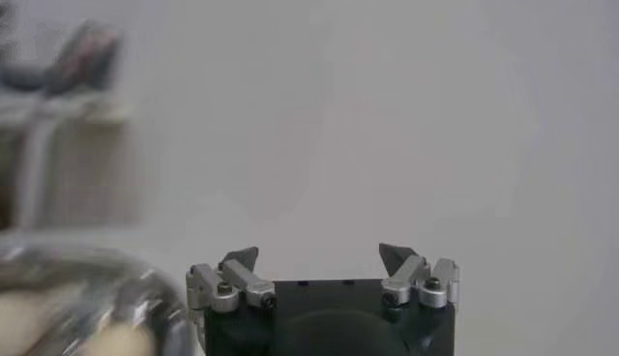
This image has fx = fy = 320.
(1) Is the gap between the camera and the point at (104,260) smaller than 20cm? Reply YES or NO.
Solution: NO
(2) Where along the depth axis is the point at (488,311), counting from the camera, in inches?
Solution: Roughly 14.5in.
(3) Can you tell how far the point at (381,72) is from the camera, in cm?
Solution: Roughly 43.5cm.
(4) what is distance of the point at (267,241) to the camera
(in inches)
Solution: That's 18.0in.
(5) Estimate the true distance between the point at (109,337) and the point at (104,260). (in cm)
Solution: About 11.1cm, straight-line.
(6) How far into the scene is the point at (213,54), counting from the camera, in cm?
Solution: Roughly 45.0cm.
